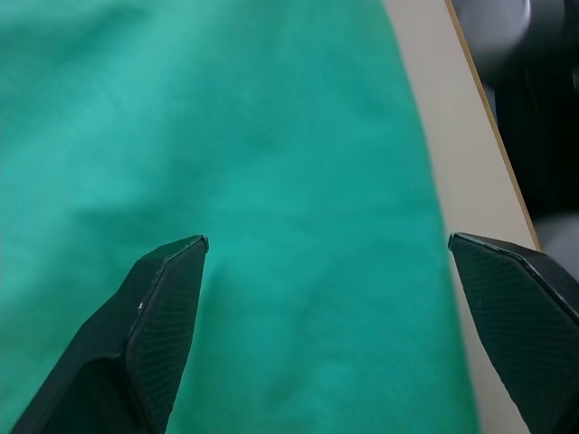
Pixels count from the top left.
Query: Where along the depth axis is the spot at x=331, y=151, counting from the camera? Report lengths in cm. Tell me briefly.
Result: The range from the camera to the spot at x=331, y=151 is 13.3 cm.
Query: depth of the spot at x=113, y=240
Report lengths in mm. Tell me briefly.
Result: In this image, the depth of the spot at x=113, y=240 is roughly 100 mm.
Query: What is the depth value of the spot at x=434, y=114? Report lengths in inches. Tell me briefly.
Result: The spot at x=434, y=114 appears at a camera distance of 6.3 in.
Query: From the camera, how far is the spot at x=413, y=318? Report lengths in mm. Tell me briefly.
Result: The depth of the spot at x=413, y=318 is 110 mm.
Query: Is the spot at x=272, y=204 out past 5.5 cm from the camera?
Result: Yep.
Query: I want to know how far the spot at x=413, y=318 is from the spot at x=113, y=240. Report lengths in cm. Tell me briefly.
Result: The 3D distance between the spot at x=413, y=318 and the spot at x=113, y=240 comes to 9.2 cm.
